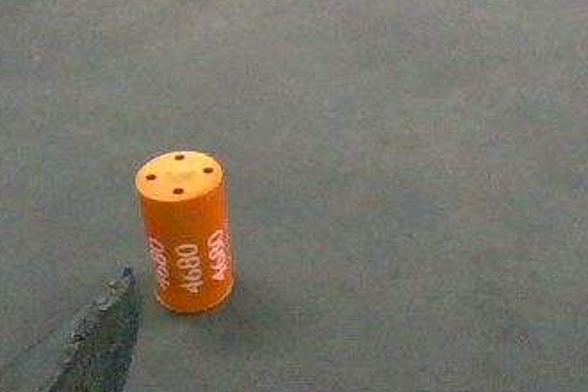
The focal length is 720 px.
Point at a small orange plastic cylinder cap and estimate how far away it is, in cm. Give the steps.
Position in the image: (177, 184)
Edges: (175, 152), (195, 312)
Span in the image = √((195 - 175)² + (312 - 152)²) = 161 px
Actual span ≈ 9.0 cm
Depth = focal length · actual span / span in the image = 720 · 9.0 / 161 = 40.2 cm
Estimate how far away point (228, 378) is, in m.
0.36
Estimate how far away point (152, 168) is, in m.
0.38
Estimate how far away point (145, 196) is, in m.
0.36
